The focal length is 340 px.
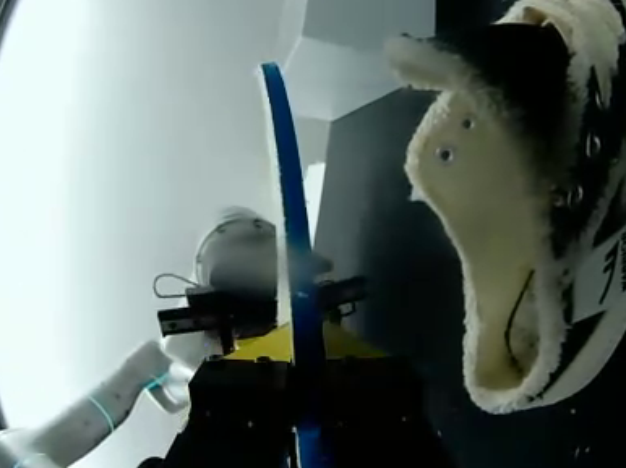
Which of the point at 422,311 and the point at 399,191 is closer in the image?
the point at 422,311

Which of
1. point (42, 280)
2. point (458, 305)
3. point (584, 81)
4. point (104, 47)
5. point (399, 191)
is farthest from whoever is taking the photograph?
point (42, 280)

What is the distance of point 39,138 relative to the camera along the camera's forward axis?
119.6cm

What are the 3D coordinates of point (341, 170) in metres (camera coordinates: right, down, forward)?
(0.049, -0.109, 0.582)

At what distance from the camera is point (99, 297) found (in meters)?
1.405

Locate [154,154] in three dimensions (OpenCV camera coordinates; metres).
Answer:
(-0.691, -0.336, 1.353)

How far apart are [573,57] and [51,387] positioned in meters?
2.212

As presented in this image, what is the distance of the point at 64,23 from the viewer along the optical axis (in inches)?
43.23

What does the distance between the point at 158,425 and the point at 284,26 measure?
1.778m

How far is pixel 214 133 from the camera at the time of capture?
1383 millimetres

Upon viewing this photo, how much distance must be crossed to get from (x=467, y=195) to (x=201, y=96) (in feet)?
4.679

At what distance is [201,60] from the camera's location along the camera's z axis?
129.4 cm

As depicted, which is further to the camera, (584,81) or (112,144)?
(112,144)

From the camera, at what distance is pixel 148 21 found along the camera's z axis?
119.9 centimetres

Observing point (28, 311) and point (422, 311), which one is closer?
point (422, 311)

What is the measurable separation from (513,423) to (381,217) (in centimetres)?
28.3

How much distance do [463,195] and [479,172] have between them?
0.013 meters

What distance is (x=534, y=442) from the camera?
0.145 meters

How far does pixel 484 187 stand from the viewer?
14.4cm

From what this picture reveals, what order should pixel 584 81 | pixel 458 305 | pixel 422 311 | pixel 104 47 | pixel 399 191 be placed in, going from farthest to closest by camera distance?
1. pixel 104 47
2. pixel 399 191
3. pixel 422 311
4. pixel 458 305
5. pixel 584 81

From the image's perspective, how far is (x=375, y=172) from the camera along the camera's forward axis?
17.26 inches

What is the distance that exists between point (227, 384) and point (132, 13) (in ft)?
5.624

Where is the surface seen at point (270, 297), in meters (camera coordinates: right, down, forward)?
(-0.026, 0.039, 0.205)
